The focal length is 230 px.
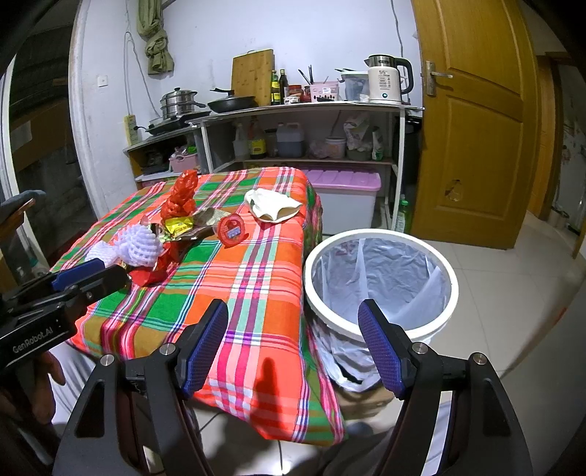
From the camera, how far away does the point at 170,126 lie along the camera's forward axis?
107.1cm

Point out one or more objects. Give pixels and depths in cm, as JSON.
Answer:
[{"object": "round red-lidded cup", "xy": [231, 229], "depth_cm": 31.6}, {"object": "pale grey liner", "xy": [381, 277], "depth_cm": 44.7}]

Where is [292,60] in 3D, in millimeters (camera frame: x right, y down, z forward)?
(8, -1169, 1063)

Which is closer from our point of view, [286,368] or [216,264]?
[286,368]

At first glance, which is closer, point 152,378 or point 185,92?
point 152,378

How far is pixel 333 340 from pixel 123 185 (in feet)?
5.620

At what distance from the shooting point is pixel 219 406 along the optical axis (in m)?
0.172

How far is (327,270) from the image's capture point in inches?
15.70

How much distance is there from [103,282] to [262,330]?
0.146m

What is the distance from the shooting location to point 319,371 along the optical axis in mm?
231

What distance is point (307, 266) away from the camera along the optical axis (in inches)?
13.43

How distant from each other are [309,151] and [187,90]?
915 millimetres

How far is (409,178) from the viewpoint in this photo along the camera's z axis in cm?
107.6

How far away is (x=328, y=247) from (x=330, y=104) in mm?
756

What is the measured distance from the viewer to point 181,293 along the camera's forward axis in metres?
0.243

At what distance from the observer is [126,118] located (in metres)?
1.052

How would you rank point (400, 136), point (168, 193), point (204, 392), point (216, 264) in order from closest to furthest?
point (204, 392) < point (216, 264) < point (168, 193) < point (400, 136)

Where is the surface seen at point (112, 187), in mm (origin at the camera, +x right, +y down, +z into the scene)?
(-1266, -414, 1182)
